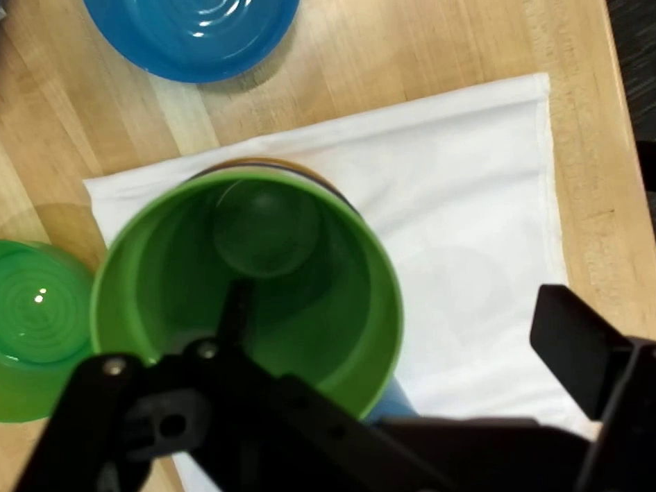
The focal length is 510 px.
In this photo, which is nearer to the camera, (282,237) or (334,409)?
(334,409)

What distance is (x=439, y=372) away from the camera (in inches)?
15.03

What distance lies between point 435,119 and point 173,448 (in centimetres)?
27.8

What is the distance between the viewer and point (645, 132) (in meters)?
1.356

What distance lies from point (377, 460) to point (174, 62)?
0.299 m

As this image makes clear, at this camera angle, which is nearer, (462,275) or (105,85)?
(105,85)

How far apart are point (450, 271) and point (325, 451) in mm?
299

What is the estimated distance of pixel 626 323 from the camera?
0.385 m

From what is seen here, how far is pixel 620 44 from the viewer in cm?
131.0

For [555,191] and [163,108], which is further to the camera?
[555,191]

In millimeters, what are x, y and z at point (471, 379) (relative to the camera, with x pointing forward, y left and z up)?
(385, -106, -100)

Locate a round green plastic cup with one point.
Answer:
(325, 316)

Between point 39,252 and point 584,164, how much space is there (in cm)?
37.5

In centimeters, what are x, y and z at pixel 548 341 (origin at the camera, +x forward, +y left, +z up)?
(15.4, -6.5, -2.8)

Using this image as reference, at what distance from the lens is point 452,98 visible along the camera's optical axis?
0.333m

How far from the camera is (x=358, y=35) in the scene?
0.322 m

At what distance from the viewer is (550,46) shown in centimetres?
33.3

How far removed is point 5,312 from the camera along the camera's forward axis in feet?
1.130
